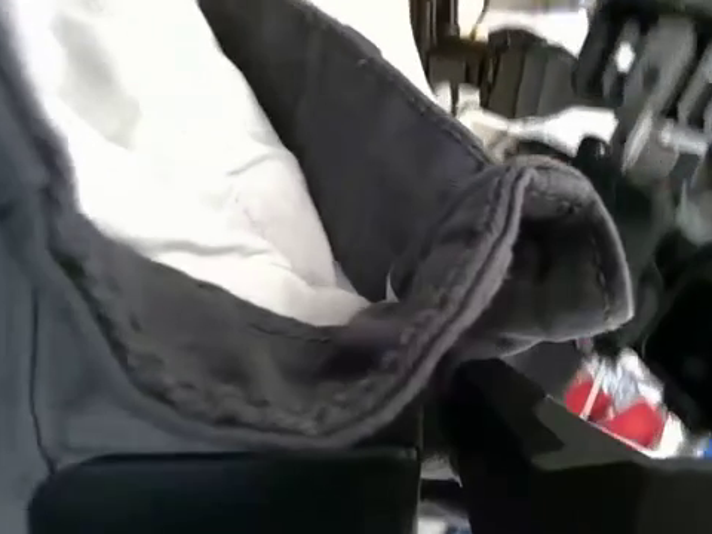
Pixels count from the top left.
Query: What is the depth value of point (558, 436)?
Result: 6.0cm
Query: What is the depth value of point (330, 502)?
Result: 3.5cm
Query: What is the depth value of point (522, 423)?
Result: 6.4cm
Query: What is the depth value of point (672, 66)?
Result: 16.3cm
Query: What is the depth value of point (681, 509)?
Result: 3.3cm
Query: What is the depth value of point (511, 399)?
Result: 7.1cm
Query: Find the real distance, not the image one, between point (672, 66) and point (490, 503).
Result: 17.0cm
